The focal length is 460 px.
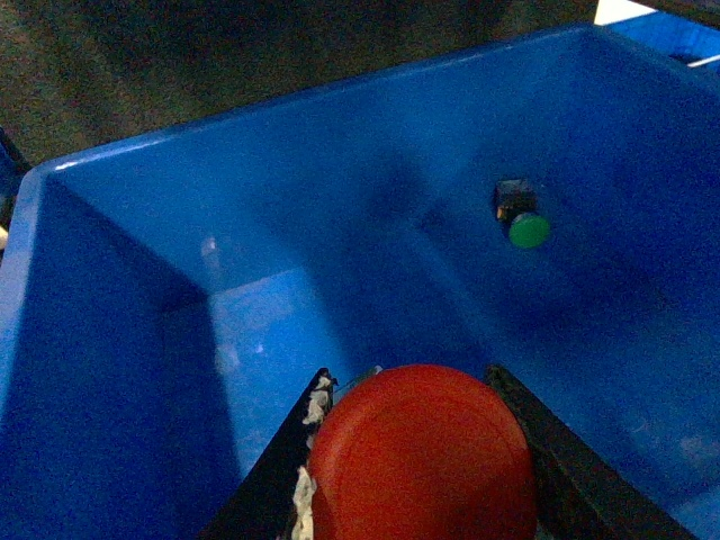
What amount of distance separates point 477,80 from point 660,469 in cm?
31.2

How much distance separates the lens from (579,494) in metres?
0.07

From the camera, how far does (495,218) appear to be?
45.7 cm

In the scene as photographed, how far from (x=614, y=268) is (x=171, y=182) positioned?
0.38 m

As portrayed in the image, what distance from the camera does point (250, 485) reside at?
6.6 centimetres

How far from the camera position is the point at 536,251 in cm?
43.0

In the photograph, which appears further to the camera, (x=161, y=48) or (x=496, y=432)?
(x=161, y=48)

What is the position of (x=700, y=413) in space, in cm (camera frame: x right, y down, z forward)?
(23.5, 9.2, 32.2)

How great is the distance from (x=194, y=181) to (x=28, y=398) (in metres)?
0.18

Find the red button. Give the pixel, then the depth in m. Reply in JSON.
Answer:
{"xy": [422, 457], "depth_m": 0.071}

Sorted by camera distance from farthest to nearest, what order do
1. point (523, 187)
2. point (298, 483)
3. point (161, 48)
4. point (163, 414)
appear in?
point (523, 187) > point (163, 414) > point (161, 48) > point (298, 483)

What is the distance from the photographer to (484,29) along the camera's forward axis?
0.36 m

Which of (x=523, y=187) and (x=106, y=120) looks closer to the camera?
(x=106, y=120)

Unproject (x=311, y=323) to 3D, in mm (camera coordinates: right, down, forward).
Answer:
(-50, 34, 394)

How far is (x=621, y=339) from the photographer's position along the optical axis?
0.36 m

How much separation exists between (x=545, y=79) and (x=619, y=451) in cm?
30.2

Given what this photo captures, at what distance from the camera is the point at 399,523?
6.7 cm

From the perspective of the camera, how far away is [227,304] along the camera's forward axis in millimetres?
408
